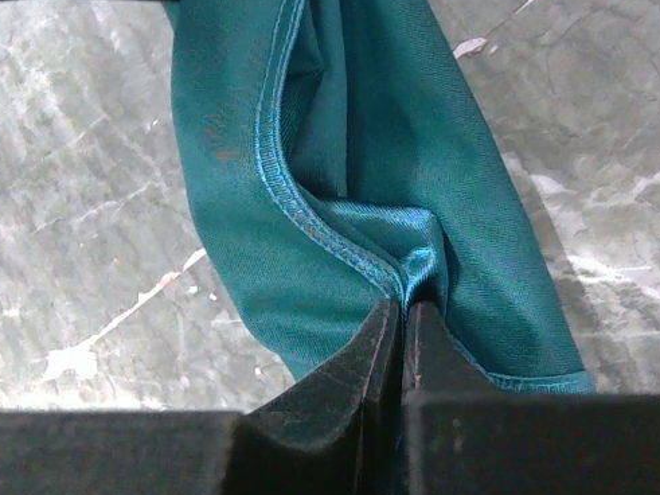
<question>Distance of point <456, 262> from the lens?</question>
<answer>around 143 mm</answer>
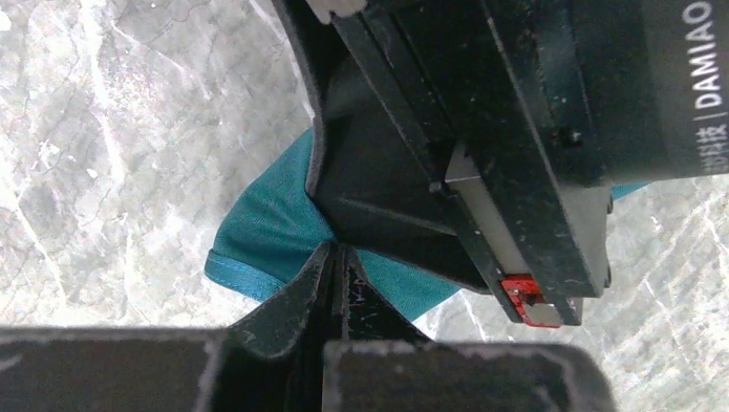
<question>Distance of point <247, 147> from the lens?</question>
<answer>around 170 mm</answer>
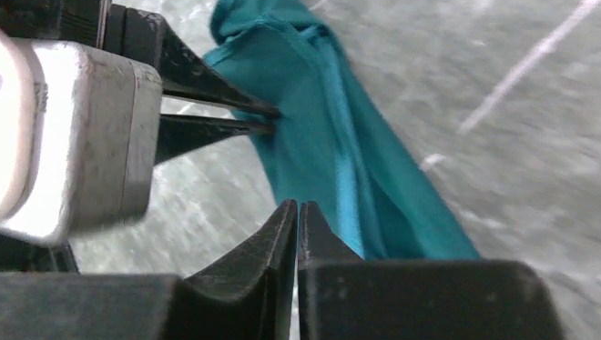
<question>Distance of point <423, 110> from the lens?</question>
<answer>around 201 mm</answer>
